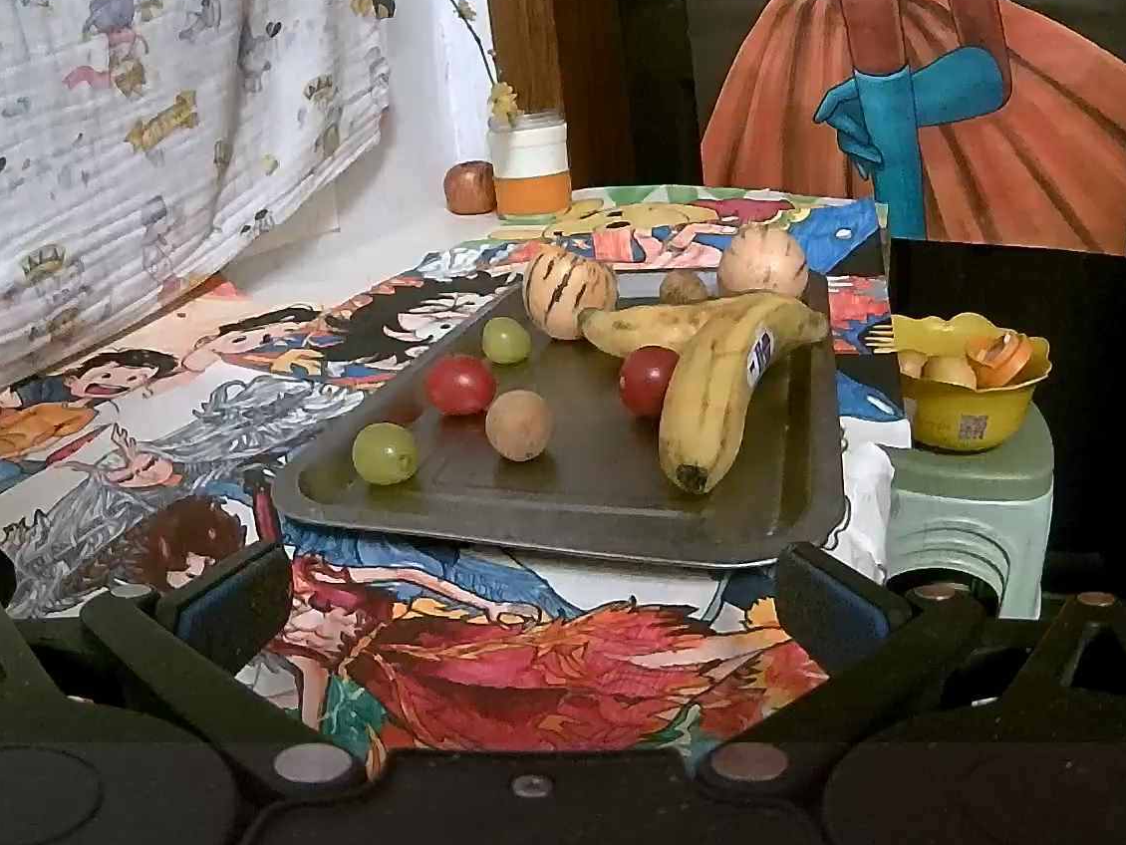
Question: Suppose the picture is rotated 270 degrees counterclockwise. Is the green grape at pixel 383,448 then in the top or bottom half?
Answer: top

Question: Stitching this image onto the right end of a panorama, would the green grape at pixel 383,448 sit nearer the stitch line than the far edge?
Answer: yes

